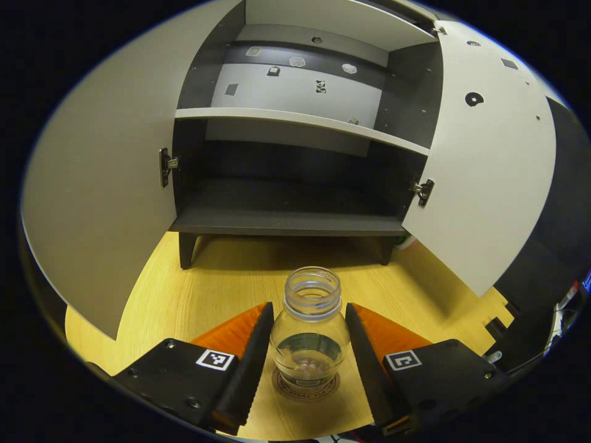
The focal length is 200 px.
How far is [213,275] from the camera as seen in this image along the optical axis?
0.350 m

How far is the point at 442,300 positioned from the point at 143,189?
57.5cm

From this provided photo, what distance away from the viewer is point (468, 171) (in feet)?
0.678

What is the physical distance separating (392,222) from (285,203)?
22.4 cm

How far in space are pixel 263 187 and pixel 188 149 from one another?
207 mm

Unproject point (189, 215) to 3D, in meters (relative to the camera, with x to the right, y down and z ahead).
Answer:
(-0.182, -0.013, 0.304)

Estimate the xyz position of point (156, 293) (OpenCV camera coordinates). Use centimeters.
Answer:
(-26.6, 15.1, 27.9)

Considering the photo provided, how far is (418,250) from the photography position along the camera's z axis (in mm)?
485

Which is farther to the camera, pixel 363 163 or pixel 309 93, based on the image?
pixel 363 163

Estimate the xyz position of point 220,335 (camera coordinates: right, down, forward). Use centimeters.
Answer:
(-4.6, 7.5, 9.1)

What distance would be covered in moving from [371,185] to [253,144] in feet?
1.124

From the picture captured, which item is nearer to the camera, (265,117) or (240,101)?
(265,117)

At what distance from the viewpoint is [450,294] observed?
33.3cm

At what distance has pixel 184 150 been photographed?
0.934 feet

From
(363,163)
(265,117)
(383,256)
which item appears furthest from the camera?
(363,163)

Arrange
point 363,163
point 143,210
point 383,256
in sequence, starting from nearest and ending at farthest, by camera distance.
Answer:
point 143,210
point 383,256
point 363,163

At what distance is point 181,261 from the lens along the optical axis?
0.340 metres

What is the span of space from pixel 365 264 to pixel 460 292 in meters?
0.280

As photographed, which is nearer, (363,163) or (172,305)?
(172,305)

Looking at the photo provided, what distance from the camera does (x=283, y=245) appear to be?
1.486 feet

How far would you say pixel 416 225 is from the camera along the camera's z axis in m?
0.317

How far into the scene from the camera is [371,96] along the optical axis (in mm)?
442

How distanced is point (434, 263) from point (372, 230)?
0.953 ft
